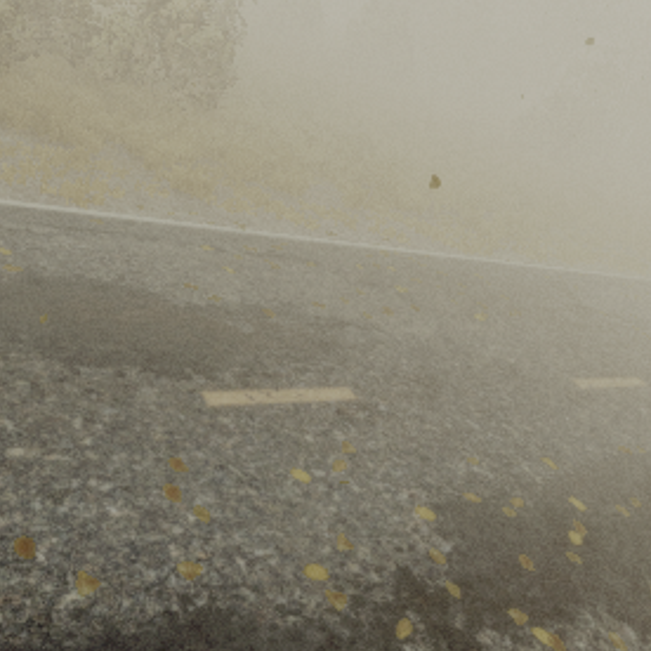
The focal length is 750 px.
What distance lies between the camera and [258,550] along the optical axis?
16.5ft

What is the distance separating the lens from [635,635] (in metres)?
5.79

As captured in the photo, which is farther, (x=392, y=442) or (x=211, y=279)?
(x=211, y=279)

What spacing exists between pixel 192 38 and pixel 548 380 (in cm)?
955

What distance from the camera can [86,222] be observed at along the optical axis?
329 inches

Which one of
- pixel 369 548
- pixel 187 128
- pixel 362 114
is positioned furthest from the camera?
pixel 362 114

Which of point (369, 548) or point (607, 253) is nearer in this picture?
point (369, 548)

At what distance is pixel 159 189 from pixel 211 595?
7.13 metres

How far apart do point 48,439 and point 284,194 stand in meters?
8.13

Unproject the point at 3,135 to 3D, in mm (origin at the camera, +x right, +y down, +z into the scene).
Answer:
(-4466, -2670, 10268)

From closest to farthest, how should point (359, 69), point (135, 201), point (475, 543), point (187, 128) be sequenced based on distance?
point (475, 543) < point (135, 201) < point (187, 128) < point (359, 69)

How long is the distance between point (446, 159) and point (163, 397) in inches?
642

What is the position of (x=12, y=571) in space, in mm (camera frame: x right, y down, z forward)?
(-1589, 1195, 4257)

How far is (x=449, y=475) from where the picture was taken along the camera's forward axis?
654 centimetres

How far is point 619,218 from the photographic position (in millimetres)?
20316

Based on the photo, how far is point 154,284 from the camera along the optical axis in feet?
24.8

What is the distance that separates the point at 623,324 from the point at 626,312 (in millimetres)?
849

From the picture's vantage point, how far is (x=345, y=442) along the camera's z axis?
631 cm

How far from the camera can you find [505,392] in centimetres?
829

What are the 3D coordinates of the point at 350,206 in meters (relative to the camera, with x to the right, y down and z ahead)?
(0.45, -2.19, 13.38)

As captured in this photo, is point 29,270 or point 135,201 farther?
point 135,201

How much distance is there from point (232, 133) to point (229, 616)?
1135cm
